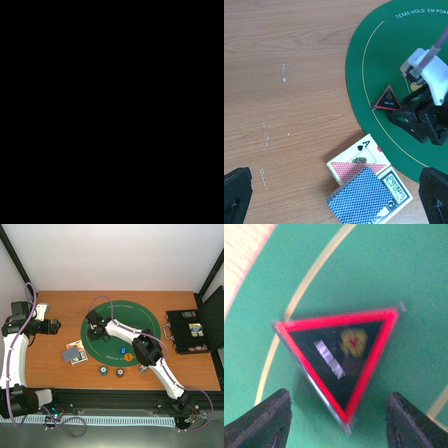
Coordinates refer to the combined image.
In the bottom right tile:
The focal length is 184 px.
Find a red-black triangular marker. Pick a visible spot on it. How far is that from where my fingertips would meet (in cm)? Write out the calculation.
Where the fingertips would meet: pixel (340, 400), depth ≈ 9.5 cm
Red-black triangular marker: pixel (343, 357), depth ≈ 8.9 cm
Forward = object depth − fingertip depth = 8.9 − 9.5 = -0.6 cm
Right of the fingertips ≈ 0.1 cm
Down from the fingertips ≈ -2.3 cm
Distance = √(forward² + right² + down²) = √((-0.6)² + 0.1² + (-2.3)²) = 2.4 cm
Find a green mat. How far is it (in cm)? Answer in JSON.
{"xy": [413, 280], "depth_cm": 9.3}
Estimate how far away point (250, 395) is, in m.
0.105
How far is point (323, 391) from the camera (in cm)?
9.0
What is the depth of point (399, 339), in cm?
9.4
